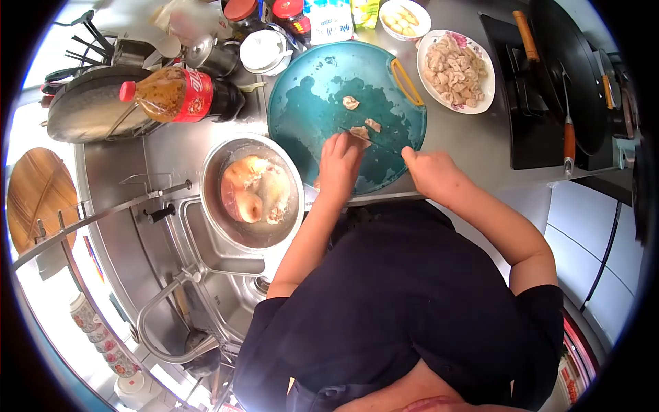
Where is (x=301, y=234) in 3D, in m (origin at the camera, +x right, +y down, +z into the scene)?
(-0.050, 0.079, 0.400)

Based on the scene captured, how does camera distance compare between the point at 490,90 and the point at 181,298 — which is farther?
the point at 181,298

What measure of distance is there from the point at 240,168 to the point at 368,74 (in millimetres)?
364

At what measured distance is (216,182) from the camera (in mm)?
504

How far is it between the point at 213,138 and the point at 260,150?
0.594 feet

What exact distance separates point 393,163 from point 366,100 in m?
0.15

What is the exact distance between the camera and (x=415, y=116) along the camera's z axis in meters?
0.41

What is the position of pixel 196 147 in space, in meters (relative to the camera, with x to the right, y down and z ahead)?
(-0.394, -0.138, 0.535)

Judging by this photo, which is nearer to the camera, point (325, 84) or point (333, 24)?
point (333, 24)

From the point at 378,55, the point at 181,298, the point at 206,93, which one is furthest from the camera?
the point at 181,298

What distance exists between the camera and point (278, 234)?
0.52 m

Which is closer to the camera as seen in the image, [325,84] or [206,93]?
[206,93]

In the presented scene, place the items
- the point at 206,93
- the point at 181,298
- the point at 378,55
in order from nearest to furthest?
the point at 206,93 → the point at 378,55 → the point at 181,298

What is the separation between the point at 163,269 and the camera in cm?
59.5

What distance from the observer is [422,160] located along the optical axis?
31.6 cm

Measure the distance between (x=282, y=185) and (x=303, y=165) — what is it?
0.07 m

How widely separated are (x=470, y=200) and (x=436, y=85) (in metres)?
0.26

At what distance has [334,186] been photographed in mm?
388

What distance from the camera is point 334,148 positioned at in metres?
0.39

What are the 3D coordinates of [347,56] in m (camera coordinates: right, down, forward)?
(0.043, -0.305, 0.399)

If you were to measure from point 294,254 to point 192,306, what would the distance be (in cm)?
72.0

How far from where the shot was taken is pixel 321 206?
15.61 inches

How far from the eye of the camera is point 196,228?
660mm
